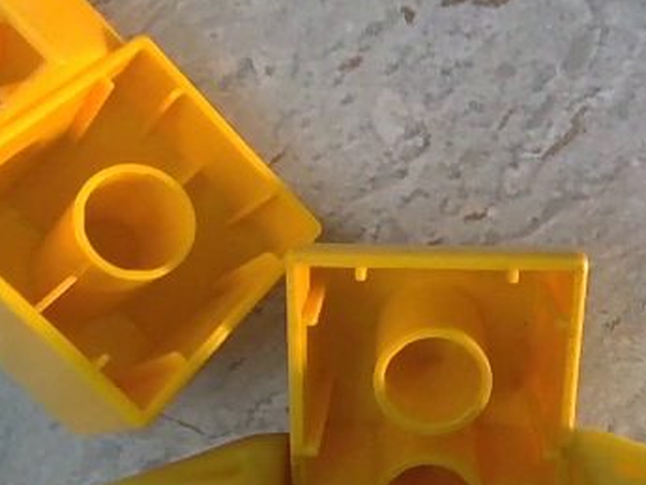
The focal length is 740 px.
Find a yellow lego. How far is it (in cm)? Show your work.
Pixel: (435, 356)
Edge pixels: (293, 443), (566, 443)
Size in the image = 566 − 293 = 273 px
Real size ≈ 3.1 cm
Distance from the camera = focal length × real size ÷ size in the image = 740 × 3.1 ÷ 273 = 8.4 cm
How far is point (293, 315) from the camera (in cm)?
8.1
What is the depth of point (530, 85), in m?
0.10
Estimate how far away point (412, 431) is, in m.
0.08
